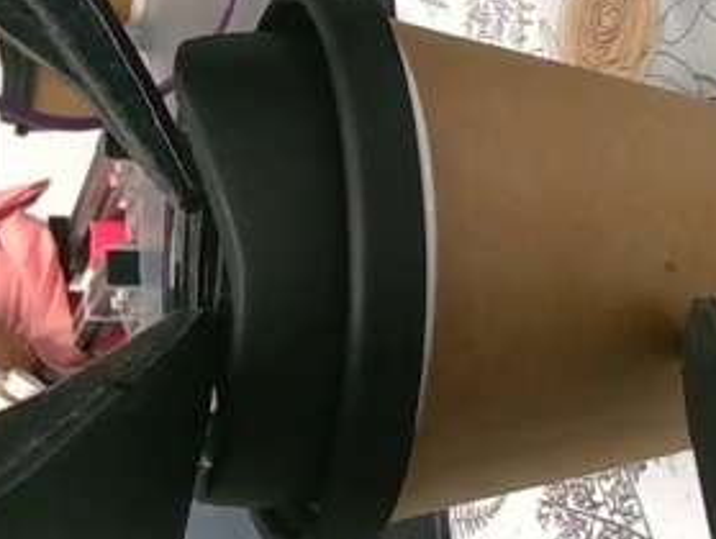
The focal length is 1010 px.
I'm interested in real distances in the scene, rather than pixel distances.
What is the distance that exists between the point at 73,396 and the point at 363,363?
1.46 inches

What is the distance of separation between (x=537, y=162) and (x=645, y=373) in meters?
0.038

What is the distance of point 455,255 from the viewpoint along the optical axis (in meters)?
0.134

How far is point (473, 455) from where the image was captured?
0.146 m

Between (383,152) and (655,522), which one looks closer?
(383,152)

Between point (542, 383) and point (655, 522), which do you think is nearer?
point (542, 383)

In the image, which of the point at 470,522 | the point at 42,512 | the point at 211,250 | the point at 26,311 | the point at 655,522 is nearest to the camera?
the point at 42,512

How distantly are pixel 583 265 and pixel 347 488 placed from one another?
45 millimetres

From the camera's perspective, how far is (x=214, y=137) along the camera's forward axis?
0.441 feet

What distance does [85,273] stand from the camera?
1.049 m

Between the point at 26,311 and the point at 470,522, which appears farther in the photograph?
the point at 26,311

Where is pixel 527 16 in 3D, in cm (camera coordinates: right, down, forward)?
(4.7, -7.0, 27.1)

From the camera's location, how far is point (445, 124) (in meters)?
0.136

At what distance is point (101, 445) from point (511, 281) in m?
0.058

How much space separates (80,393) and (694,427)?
0.285 feet

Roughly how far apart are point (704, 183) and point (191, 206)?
0.268ft

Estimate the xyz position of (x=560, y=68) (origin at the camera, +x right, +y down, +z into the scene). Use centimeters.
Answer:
(3.3, -3.3, 16.2)

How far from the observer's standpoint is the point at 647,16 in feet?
0.727

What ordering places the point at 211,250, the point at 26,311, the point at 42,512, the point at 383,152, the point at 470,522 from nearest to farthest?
the point at 42,512, the point at 383,152, the point at 211,250, the point at 470,522, the point at 26,311

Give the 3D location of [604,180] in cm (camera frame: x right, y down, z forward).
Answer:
(3.7, -1.3, 14.7)

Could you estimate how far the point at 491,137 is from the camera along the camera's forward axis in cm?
14.0

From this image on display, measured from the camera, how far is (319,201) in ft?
0.435

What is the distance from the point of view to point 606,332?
0.147 m
